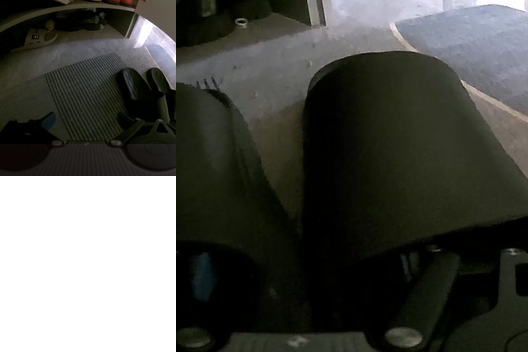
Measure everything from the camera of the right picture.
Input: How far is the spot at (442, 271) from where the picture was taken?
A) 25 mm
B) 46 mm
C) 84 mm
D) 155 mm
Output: C)
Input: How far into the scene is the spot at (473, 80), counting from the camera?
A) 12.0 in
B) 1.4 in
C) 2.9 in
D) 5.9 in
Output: A)
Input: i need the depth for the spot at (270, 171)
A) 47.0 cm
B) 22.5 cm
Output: B)
